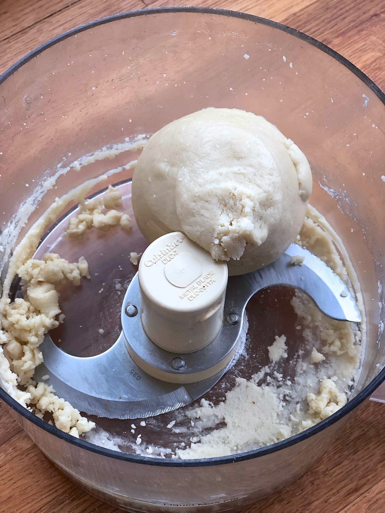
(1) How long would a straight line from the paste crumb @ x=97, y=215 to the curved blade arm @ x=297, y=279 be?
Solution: About 12.3 centimetres
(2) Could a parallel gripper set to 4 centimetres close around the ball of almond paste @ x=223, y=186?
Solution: No
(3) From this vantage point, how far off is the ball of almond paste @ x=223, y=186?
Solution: About 35.3 centimetres
